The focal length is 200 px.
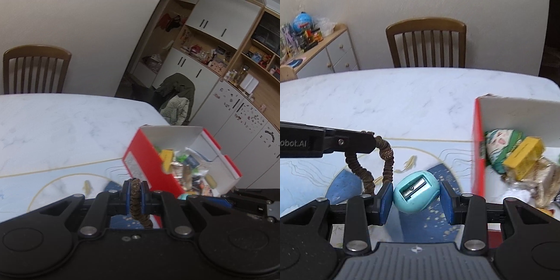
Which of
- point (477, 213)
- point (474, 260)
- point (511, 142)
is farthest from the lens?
point (511, 142)

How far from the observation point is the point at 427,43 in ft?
3.583

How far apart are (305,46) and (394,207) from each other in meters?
1.056

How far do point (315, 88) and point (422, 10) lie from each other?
791mm

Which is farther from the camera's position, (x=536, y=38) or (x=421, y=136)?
(x=536, y=38)

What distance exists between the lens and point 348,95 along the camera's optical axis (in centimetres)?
55.5

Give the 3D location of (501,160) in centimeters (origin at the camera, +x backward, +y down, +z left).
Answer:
(-31.6, 3.5, -13.6)

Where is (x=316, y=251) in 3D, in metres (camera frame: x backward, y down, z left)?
(-0.048, 0.034, 0.031)

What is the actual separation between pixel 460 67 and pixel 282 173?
40.92 inches

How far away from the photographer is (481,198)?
0.308ft

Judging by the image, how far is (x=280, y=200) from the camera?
1.084 ft

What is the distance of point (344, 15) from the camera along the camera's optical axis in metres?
1.045

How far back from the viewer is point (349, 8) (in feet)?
3.314

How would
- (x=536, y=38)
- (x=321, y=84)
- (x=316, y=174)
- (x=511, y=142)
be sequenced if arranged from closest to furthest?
(x=511, y=142) → (x=316, y=174) → (x=321, y=84) → (x=536, y=38)

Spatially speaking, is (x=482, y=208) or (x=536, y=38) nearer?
(x=482, y=208)

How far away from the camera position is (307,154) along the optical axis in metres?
0.111

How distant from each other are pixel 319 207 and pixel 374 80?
1.849ft

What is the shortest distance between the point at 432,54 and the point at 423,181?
112.1 centimetres

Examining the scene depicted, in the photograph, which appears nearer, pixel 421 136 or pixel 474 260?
pixel 474 260

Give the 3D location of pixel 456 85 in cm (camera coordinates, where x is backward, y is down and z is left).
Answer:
(-52.2, -14.5, -9.8)

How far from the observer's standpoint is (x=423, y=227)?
28.3 centimetres

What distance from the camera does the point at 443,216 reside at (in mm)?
293

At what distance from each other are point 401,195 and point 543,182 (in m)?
0.246
